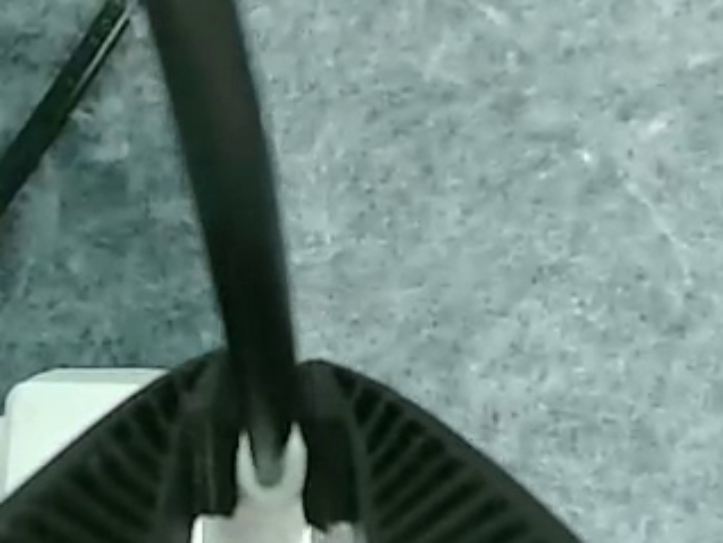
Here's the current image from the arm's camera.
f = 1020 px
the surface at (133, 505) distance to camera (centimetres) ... 10.0
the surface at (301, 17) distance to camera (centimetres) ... 17.2
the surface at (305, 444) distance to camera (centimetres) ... 12.3
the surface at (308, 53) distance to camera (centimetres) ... 17.2
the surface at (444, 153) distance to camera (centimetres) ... 17.2
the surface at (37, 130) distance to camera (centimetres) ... 17.3
